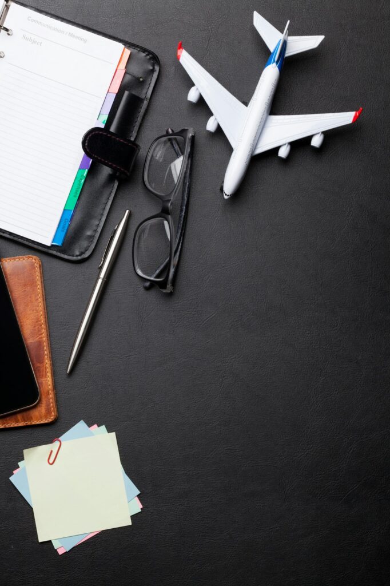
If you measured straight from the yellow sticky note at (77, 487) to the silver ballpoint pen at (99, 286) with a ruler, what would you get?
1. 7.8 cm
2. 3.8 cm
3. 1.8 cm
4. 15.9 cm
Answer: 4
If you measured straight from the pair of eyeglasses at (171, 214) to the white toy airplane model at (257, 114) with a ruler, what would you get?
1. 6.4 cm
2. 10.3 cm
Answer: 2
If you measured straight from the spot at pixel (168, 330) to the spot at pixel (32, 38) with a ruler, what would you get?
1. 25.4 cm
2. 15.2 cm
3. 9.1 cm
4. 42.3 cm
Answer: 1
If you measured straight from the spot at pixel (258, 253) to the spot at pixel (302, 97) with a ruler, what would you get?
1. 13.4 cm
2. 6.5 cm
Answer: 1
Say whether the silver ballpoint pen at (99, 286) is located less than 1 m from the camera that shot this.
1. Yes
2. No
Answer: 1
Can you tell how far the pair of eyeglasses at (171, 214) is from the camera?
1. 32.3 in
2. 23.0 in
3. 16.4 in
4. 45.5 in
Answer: 2
